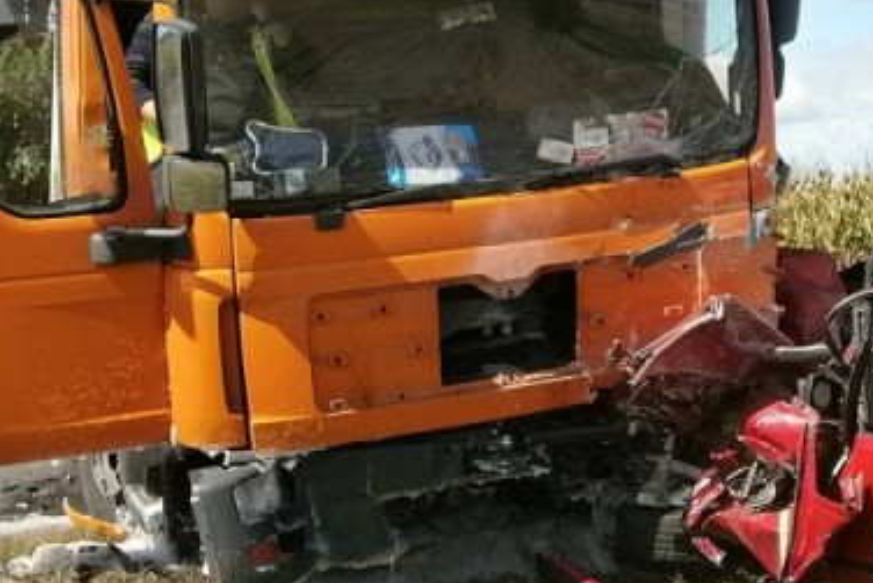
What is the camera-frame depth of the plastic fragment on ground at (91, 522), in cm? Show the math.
Edges: (62, 507), (125, 539)
Physical size across the line of sight ≈ 33.0 cm
Size in the image = √((125 - 62)² + (539 - 507)²) = 71 px
Focal length ≈ 1870 px
Depth = focal length × physical size / size in the image = 1870 × 33.0 / 71 = 869.2 cm
